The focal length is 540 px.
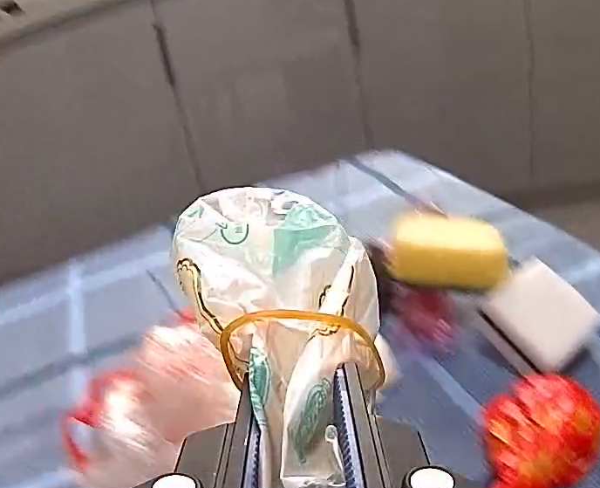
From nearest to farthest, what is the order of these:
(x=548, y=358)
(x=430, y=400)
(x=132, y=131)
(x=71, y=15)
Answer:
(x=548, y=358) → (x=430, y=400) → (x=71, y=15) → (x=132, y=131)

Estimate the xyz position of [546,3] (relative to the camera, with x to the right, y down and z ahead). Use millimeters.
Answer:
(580, -565, 1085)

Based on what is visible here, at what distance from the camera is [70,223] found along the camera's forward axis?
1379 millimetres

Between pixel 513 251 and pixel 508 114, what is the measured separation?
964 mm

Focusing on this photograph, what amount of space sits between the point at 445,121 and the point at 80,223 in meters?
0.982

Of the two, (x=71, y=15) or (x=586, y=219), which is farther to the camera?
(x=586, y=219)

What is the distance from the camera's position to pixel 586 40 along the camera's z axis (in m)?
1.121

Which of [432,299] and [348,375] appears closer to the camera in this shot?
[348,375]

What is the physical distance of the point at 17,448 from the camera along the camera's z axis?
296 millimetres

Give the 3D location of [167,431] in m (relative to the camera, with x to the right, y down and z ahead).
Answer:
(-0.054, 0.077, 0.207)

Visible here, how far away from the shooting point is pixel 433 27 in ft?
3.704

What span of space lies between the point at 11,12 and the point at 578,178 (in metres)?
1.715

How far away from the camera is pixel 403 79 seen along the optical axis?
1194 mm

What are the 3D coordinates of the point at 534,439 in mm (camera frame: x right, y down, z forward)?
(103, 85, 209)

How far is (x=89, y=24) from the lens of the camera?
112.1 centimetres

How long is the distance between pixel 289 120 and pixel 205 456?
1199 mm

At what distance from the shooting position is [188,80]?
1.195 m

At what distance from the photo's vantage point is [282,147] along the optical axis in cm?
127.7

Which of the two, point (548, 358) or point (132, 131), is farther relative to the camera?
point (132, 131)

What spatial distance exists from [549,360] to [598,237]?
1144 millimetres

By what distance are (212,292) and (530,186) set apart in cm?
134.8

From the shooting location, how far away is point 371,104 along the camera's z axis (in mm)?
1224

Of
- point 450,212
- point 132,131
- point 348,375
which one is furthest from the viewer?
point 132,131
